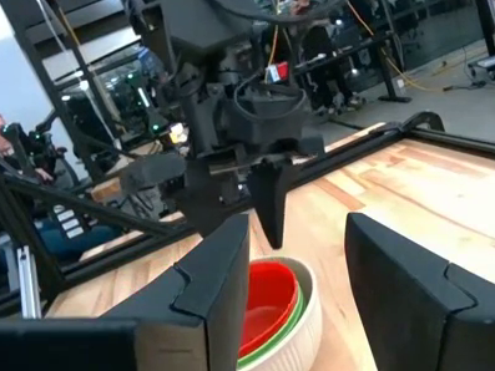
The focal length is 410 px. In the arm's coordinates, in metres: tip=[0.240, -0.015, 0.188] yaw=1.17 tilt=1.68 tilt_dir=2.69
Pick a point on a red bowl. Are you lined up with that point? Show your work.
Red bowl: at (272, 279)
Where the gripper would land if lowered vertically: below the picture
Gap right in the picture ≈ -0.061 m
Gap up in the picture ≈ 0.234 m
Picture right, in the arm's axes = (cos(yaw), sin(yaw)) = (cos(1.17), sin(1.17)) = (0.390, 0.921)
Picture up, in the arm's axes = (-sin(yaw), cos(yaw)) = (-0.921, 0.390)
Move = gap right · picture right + gap up · picture up = -0.061 · (0.390, 0.921) + 0.234 · (-0.921, 0.390) = (-0.239, 0.035) m
Goal = tip + move = (0.240, -0.015) + (-0.239, 0.035) = (0.001, 0.020) m
Length of the move = √((-0.239)² + 0.035²) = 0.242 m
Lined up (within 0.02 m)? 0.242 ≥ 0.02, so no
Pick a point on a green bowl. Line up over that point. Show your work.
Green bowl: at (249, 357)
Where the gripper would land if lowered vertically: below the picture
Gap right in the picture ≈ -0.083 m
Gap up in the picture ≈ 0.148 m
Picture right, in the arm's axes = (cos(yaw), sin(yaw)) = (cos(1.17), sin(1.17)) = (0.390, 0.921)
Picture up, in the arm's axes = (-sin(yaw), cos(yaw)) = (-0.921, 0.390)
Move = gap right · picture right + gap up · picture up = -0.083 · (0.390, 0.921) + 0.148 · (-0.921, 0.390) = (-0.169, -0.019) m
Goal = tip + move = (0.240, -0.015) + (-0.169, -0.019) = (0.071, -0.034) m
Length of the move = √((-0.169)² + (-0.019)²) = 0.170 m
Lined up before moving (within 0.02 m)? 0.170 ≥ 0.02, so no
